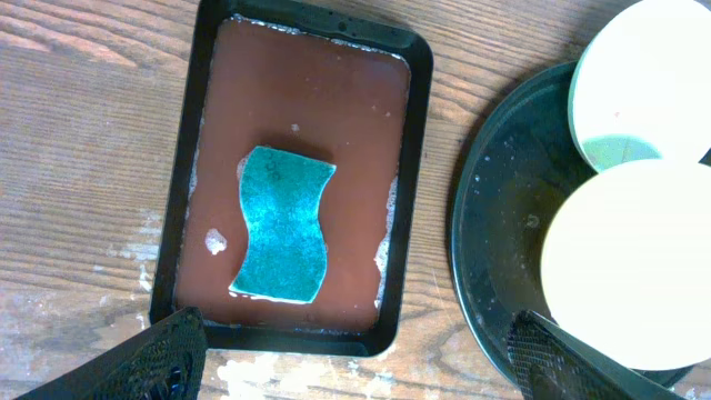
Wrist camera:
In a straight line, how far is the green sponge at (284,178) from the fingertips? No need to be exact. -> 8 in
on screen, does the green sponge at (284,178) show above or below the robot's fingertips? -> above
